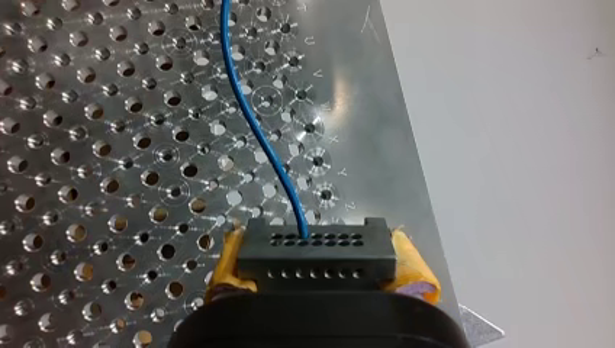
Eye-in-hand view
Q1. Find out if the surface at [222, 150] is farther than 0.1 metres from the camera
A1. yes

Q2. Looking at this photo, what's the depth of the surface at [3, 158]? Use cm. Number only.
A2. 21.8

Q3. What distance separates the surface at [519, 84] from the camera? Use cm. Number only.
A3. 29.4

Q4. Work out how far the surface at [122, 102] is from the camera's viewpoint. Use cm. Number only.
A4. 23.2

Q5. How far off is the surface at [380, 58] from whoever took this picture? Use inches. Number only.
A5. 10.4

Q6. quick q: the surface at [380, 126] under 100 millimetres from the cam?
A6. no

